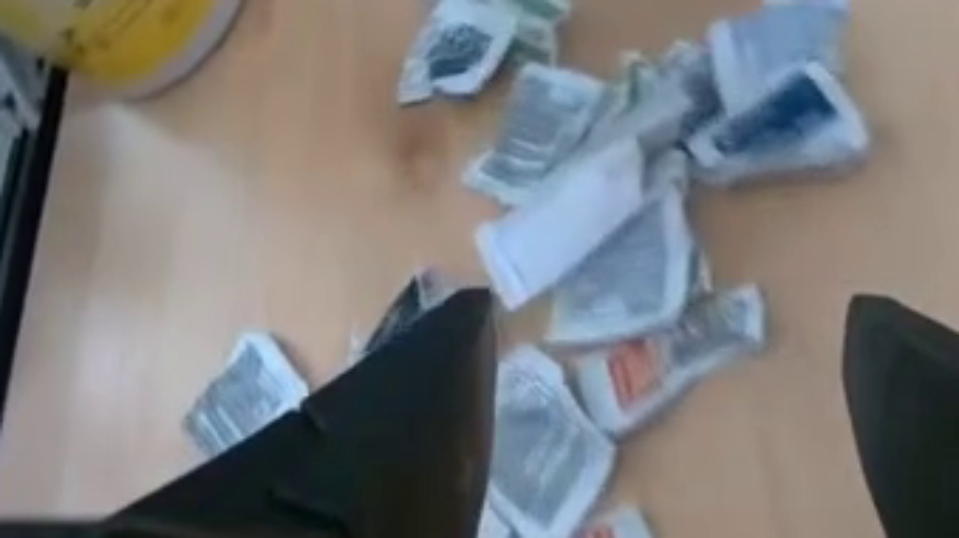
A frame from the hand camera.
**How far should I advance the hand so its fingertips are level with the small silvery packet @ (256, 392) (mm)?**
190

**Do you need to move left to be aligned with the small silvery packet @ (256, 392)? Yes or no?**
Yes

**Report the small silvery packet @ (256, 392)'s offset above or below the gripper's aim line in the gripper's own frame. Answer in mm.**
down 124

